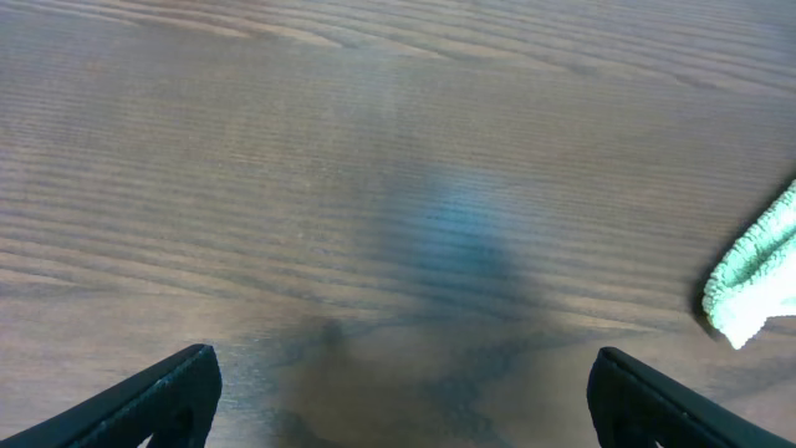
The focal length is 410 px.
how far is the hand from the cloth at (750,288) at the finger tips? 22 centimeters.
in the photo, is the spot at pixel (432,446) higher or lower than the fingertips Lower.
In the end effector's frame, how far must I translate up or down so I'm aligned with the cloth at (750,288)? Down 5 centimeters.
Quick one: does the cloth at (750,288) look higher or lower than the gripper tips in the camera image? Higher.
